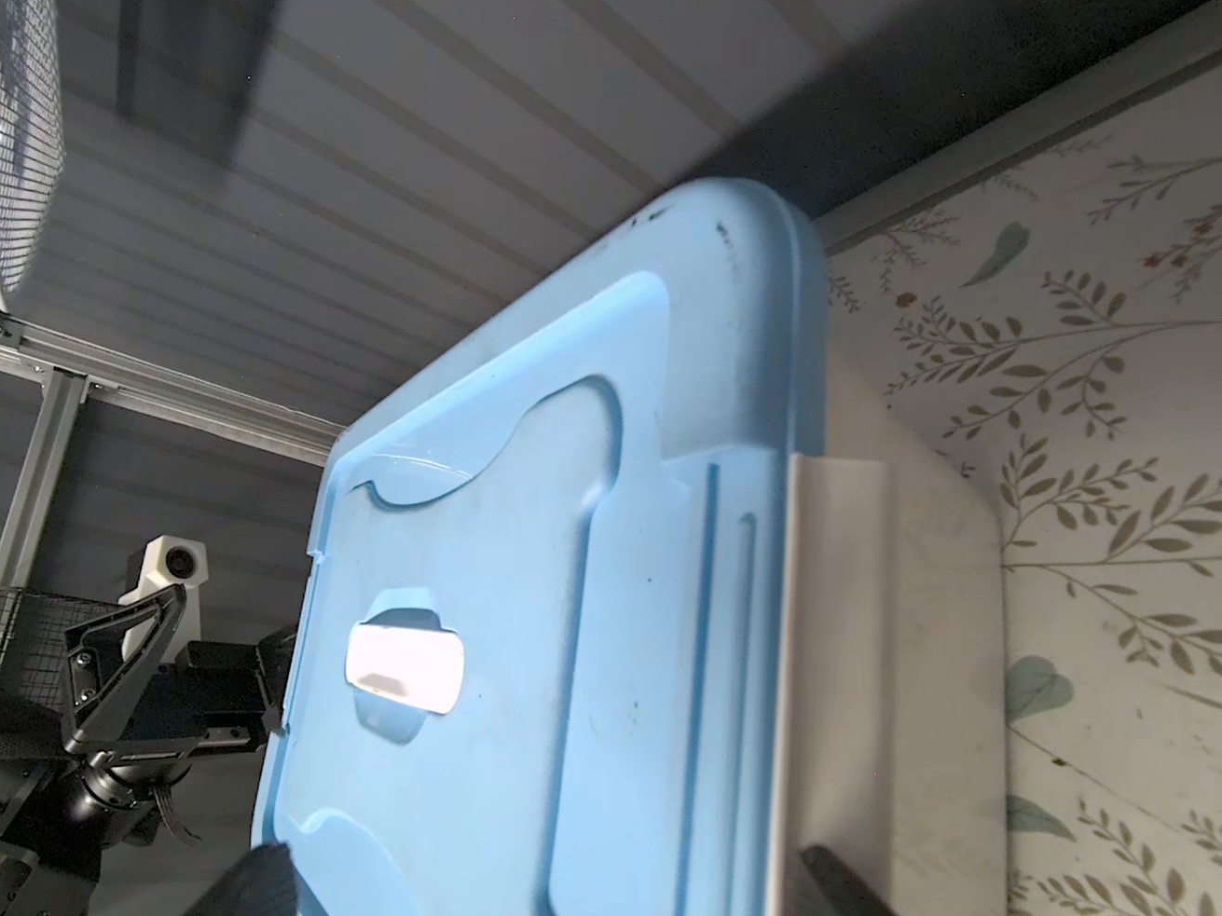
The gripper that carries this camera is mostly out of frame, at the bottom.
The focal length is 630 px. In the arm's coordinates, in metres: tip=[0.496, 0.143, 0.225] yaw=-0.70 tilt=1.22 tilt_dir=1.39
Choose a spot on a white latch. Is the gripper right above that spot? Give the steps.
White latch: at (406, 667)
Spot straight below the gripper: (687, 878)
Gap right in the picture ≈ -0.120 m
Gap up in the picture ≈ 0.064 m
Picture right, in the arm's axes = (cos(yaw), sin(yaw)) = (cos(-0.70), sin(-0.70)) = (0.765, -0.644)
Picture up, in the arm's axes = (-sin(yaw), cos(yaw)) = (0.644, 0.765)
Move = gap right · picture right + gap up · picture up = -0.120 · (0.765, -0.644) + 0.064 · (0.644, 0.765) = (-0.051, 0.126) m
Goal = tip + move = (0.496, 0.143) + (-0.051, 0.126) = (0.445, 0.269) m
Length of the move = √((-0.051)² + 0.126²) = 0.136 m
Lined up (within 0.02 m)? 0.136 ≥ 0.02, so no
